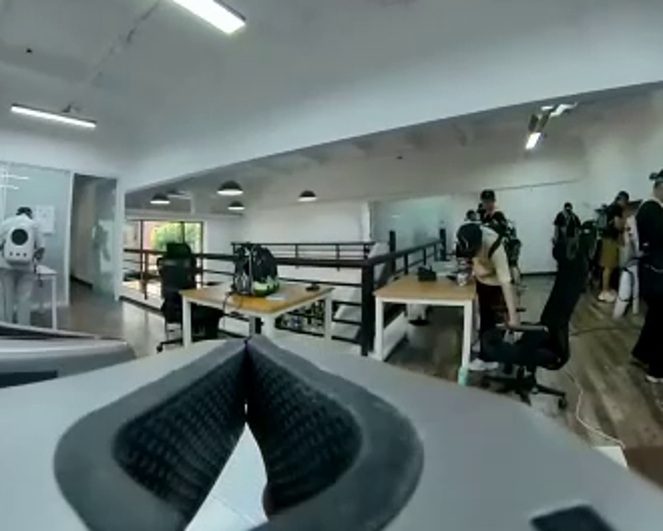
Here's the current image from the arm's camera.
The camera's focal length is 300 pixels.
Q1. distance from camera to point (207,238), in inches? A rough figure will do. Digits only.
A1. 191

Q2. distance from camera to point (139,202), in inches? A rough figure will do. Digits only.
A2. 175

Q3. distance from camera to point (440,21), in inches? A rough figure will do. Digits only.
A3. 84

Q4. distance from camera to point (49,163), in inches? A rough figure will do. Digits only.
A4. 123

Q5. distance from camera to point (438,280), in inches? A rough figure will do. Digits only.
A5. 118

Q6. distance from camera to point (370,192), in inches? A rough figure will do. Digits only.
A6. 194

